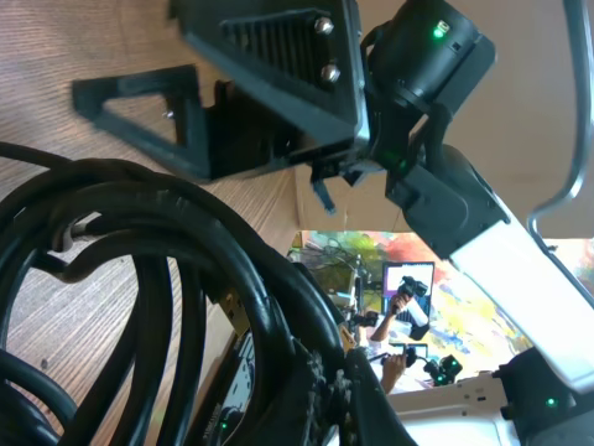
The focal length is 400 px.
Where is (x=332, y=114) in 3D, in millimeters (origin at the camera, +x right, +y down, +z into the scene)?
(14, -44, 162)

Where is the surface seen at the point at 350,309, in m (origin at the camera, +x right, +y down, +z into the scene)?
(0.305, 0.484, 2.239)

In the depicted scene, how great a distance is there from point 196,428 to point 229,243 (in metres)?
0.443

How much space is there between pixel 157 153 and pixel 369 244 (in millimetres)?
2437

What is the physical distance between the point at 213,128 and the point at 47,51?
0.120 m

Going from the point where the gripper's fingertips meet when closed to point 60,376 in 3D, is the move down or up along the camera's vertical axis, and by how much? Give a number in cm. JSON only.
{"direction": "down", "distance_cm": 7.0}

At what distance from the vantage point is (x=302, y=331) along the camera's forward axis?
99 millimetres

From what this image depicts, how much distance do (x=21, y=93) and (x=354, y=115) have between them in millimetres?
205

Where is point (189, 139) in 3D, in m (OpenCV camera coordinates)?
(-0.060, -0.047, 0.232)

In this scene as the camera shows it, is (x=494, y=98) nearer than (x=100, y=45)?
No

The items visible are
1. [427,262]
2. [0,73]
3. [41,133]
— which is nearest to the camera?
[0,73]

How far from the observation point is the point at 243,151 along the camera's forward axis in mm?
225

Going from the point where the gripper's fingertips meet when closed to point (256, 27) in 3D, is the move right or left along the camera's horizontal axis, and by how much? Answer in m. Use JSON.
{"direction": "left", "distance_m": 0.023}

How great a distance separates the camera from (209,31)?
13.8 centimetres

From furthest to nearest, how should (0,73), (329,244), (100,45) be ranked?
(329,244)
(100,45)
(0,73)

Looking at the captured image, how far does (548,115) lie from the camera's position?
70.0 centimetres

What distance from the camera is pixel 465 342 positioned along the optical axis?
8.760ft

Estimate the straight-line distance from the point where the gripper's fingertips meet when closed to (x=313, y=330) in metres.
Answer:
0.009

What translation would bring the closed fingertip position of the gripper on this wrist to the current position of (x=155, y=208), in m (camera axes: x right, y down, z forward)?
(-0.044, -0.038, 0.012)

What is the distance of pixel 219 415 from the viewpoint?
0.482 m

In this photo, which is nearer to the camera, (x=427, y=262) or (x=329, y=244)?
(x=427, y=262)

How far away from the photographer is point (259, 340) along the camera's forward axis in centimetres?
9.6

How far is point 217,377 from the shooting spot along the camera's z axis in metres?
0.529

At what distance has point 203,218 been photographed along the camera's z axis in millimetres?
104

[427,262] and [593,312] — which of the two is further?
[427,262]

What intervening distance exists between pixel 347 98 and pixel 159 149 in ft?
0.344

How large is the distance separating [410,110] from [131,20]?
239 millimetres
